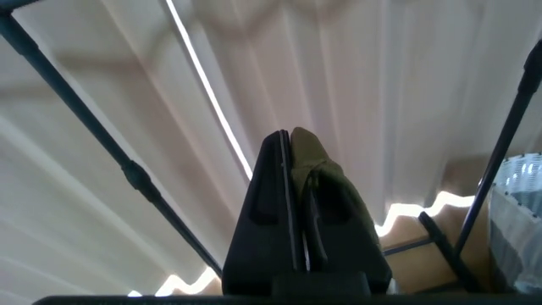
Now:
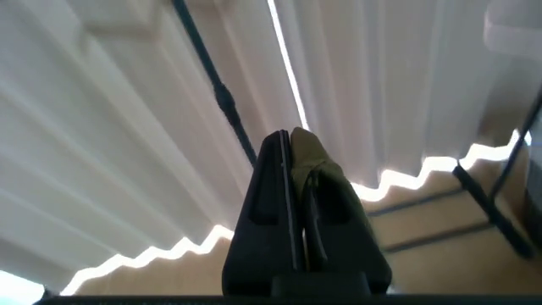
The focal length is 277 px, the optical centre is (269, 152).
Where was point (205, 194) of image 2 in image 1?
[153, 247]
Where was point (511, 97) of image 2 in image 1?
[472, 148]
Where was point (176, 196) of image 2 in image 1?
[122, 249]
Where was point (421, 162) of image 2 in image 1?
[386, 210]
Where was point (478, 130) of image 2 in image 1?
[443, 176]
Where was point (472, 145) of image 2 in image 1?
[439, 193]
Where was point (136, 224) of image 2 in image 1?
[79, 277]
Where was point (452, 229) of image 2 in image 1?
[417, 285]
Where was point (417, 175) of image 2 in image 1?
[382, 224]
